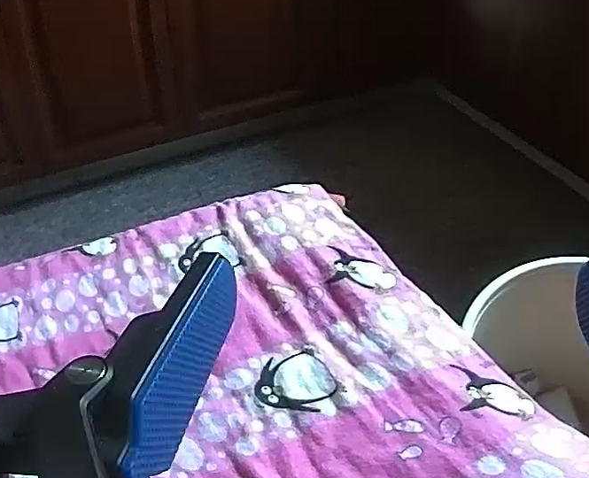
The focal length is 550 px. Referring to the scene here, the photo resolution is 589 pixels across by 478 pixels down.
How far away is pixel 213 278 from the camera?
0.118 meters

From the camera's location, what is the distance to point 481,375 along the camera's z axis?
34.1cm

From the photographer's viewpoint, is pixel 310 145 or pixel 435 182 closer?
pixel 435 182

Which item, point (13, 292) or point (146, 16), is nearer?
point (13, 292)

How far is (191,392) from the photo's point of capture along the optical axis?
4.21 inches

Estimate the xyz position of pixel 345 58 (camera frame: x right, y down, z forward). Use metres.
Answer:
(0.139, -0.508, 1.485)

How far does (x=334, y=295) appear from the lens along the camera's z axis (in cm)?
39.9

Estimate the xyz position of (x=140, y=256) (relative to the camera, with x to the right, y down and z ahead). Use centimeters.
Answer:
(-12.8, 1.8, 44.2)

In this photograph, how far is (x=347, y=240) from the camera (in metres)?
0.448

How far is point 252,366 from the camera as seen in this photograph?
14.18 inches

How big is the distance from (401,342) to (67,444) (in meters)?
0.308

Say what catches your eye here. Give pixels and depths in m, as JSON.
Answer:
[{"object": "pink penguin cloth", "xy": [325, 436], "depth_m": 0.316}]

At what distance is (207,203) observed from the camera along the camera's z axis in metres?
1.346

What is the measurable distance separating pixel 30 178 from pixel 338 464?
4.041 ft

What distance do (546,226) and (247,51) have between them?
86.7 centimetres

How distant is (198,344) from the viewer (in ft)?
0.362

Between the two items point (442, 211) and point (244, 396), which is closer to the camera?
point (244, 396)

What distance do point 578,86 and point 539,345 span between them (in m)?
0.821
